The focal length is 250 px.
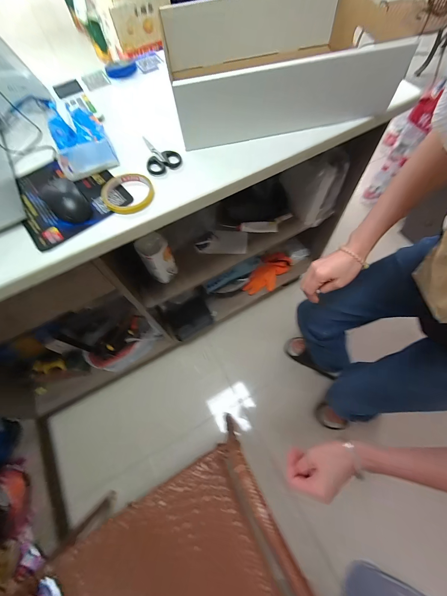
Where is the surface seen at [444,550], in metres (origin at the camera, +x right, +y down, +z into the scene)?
(0.890, 1.016, 0.990)

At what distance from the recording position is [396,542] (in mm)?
1019

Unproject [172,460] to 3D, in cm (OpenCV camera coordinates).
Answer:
(-20.5, 66.1, 99.9)

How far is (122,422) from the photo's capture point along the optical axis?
104.7cm

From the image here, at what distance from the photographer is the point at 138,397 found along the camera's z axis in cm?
114.1

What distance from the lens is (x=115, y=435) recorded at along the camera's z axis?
39.56 inches

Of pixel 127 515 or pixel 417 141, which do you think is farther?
pixel 417 141

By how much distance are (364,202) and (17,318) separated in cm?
155.0

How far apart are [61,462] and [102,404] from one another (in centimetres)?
22.7

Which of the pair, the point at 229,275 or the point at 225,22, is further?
the point at 229,275

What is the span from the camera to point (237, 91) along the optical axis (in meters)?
0.410

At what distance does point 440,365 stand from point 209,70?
83.3cm

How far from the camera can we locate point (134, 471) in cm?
93.5

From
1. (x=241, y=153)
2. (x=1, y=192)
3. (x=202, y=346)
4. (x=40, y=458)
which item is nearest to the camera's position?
(x=1, y=192)

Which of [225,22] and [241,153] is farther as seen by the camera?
[225,22]

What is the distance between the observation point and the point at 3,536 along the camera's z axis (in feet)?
2.385

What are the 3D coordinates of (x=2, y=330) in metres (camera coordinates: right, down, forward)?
(-0.428, 0.062, 0.477)

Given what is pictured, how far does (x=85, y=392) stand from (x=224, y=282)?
707 millimetres

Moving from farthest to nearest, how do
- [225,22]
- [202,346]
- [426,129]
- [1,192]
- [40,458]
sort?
[202,346], [426,129], [40,458], [225,22], [1,192]

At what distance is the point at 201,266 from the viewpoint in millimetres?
793

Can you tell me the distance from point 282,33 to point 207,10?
0.205 metres

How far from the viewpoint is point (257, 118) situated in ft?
1.493

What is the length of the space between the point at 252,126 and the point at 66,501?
1.196 metres
